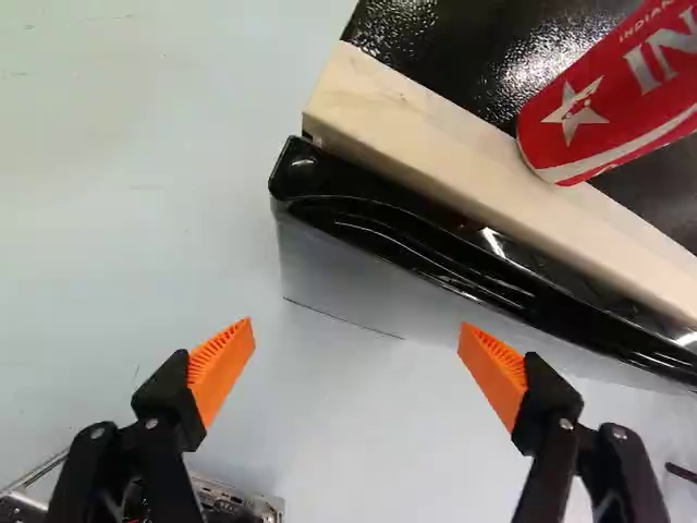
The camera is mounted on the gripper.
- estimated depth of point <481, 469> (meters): 0.967
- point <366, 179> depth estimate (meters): 0.153
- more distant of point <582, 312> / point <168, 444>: point <582, 312>
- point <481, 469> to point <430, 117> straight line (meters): 1.234
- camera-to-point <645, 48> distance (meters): 0.122
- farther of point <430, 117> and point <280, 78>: point <280, 78>
